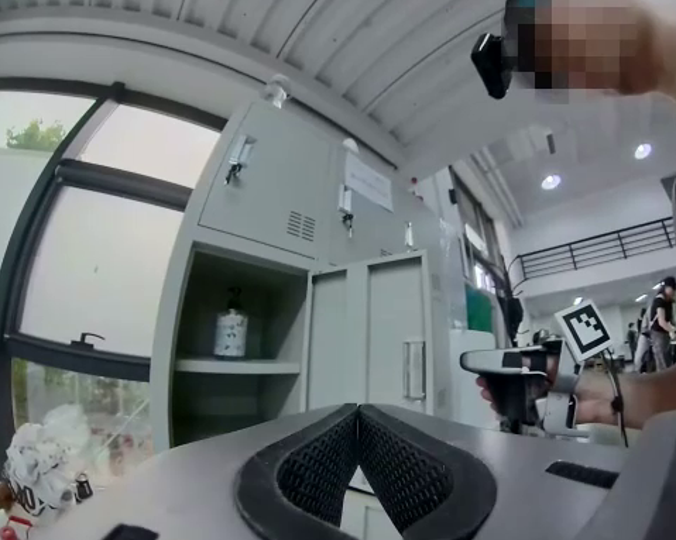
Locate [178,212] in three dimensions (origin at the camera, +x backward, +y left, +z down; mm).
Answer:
(-961, 806, -312)

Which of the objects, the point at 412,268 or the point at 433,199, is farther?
the point at 433,199

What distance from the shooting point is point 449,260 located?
1096mm

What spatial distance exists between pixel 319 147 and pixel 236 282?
0.453m

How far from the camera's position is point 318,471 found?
63 mm

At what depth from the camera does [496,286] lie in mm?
3896

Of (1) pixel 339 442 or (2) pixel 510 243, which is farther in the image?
(2) pixel 510 243

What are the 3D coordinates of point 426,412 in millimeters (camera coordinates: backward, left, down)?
(-257, -130, 208)

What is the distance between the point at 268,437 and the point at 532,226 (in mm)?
7283

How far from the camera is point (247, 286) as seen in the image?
58.5 centimetres

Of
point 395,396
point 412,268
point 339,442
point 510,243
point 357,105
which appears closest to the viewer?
point 339,442

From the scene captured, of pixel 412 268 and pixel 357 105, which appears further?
pixel 357 105

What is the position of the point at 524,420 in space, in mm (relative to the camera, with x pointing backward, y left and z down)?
(-182, -249, 195)

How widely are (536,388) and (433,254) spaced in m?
0.704

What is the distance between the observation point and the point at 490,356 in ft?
0.714

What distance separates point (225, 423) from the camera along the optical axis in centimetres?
51.9

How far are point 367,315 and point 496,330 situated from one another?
1449mm

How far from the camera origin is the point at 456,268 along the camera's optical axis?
1.137 m

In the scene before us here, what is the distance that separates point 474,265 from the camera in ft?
10.422

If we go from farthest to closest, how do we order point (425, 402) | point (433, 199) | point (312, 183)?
point (433, 199) → point (312, 183) → point (425, 402)

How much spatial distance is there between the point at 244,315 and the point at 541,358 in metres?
0.545

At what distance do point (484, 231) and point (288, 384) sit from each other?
5.523 m

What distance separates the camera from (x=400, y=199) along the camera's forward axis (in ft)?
2.601
